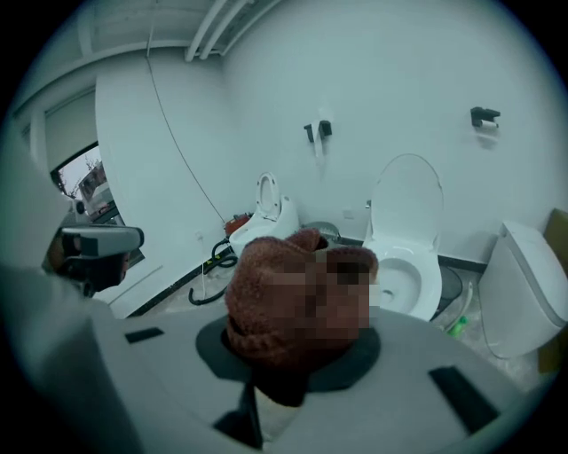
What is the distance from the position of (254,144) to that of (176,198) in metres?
1.053

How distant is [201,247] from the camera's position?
1.379 m

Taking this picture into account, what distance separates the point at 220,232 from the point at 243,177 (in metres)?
0.767

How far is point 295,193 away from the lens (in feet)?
4.592

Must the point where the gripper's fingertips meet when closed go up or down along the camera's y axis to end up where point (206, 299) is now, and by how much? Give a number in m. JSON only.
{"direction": "down", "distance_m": 0.598}

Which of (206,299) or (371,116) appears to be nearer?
(371,116)

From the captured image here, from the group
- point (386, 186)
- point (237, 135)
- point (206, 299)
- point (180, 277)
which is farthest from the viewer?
point (237, 135)

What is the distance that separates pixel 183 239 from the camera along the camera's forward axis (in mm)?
1229

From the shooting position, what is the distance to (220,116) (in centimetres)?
126.8

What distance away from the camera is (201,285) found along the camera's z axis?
1176 millimetres

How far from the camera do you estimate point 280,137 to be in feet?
3.821

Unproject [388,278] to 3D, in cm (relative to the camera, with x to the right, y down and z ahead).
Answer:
(55.0, 29.2, 61.4)

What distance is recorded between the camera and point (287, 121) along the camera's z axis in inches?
40.27

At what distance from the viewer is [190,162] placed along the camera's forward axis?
1.169 meters

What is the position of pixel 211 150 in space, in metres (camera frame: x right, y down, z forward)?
(-0.897, -0.884, 1.300)

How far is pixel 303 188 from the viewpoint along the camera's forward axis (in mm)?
1303

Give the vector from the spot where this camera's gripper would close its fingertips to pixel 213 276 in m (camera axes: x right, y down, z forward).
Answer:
(-0.813, 0.489, 1.182)

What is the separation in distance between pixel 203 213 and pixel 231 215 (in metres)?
0.343

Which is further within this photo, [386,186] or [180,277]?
[180,277]

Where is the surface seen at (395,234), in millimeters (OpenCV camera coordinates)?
(549, 42, 584)

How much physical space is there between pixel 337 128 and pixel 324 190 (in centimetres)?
52.8

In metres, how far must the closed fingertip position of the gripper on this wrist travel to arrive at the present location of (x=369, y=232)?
0.752

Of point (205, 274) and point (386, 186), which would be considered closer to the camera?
point (386, 186)

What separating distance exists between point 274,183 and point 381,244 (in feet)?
2.784

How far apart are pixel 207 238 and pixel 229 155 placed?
1042mm

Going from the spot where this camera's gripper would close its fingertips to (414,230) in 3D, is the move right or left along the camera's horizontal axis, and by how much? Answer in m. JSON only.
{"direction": "right", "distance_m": 0.622}

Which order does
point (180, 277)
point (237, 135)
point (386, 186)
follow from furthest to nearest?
point (237, 135), point (180, 277), point (386, 186)
